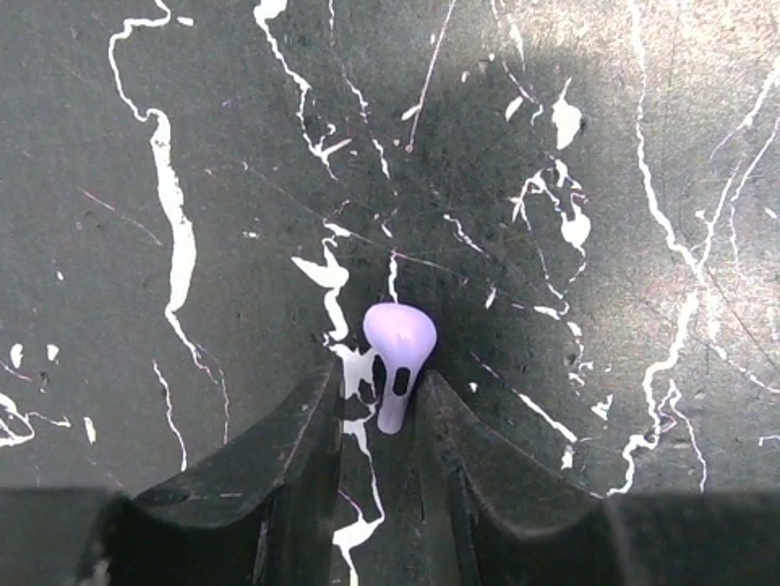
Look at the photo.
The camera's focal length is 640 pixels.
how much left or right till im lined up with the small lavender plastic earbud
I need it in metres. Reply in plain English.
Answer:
From here, 0.005 metres right.
